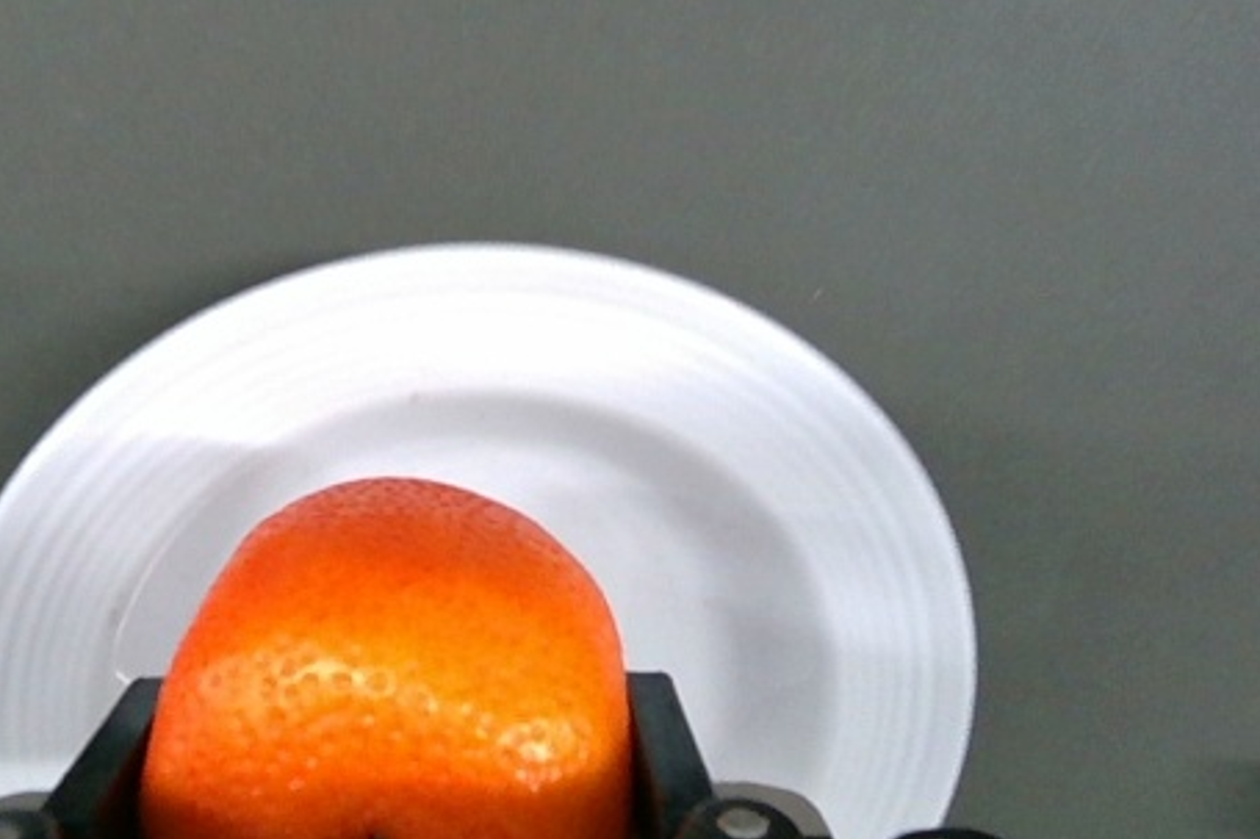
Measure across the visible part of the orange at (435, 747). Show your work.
Physical size ~ 5.8 cm
Edge pixels: (150, 747), (627, 747)
Apparent size = 627 - 150 = 477 px
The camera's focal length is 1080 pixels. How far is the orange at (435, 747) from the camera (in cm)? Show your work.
Distance from the camera = focal length * physical size / apparent size = 1080 * 5.8 / 477 = 13.1 cm
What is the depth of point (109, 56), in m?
0.214
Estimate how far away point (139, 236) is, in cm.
22.5
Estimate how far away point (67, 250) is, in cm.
22.4
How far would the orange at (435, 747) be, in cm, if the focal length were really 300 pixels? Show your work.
Distance from the camera = focal length * physical size / apparent size = 300 * 5.8 / 477 = 3.6 cm
